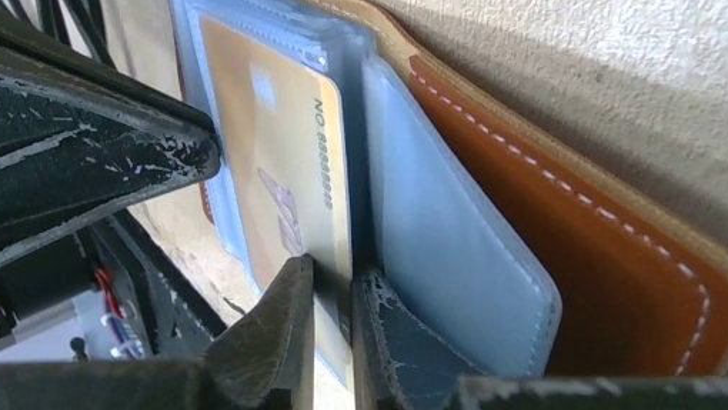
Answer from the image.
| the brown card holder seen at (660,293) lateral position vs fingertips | 42 mm to the right. |
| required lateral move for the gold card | Left. |
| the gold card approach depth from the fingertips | 17 mm. |
